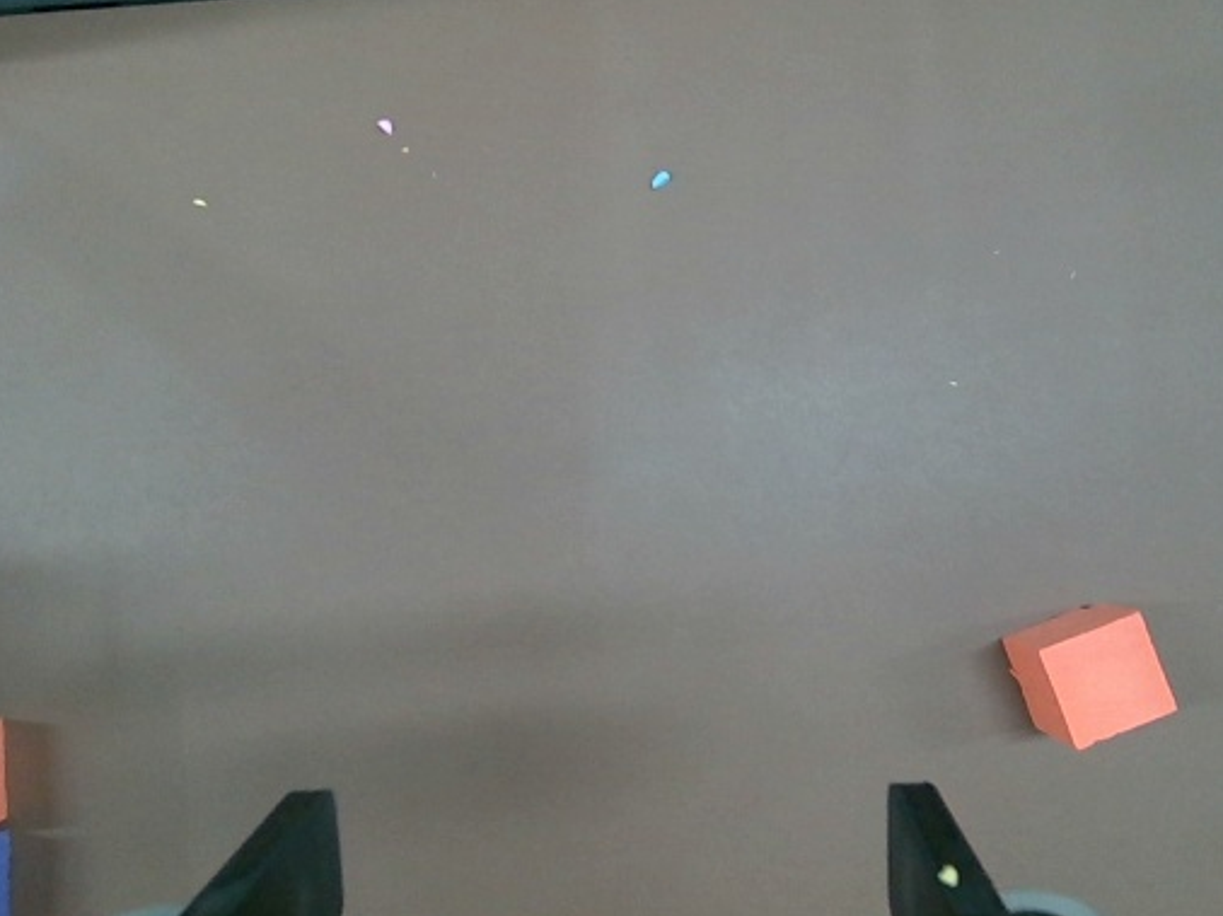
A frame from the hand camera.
Q1. Guess how far the loose orange block is from the lens. Answer in mm.
A1. around 512 mm

Q2. How wide do my fingers need to spread to hold the loose orange block in mm?
A2. around 79 mm

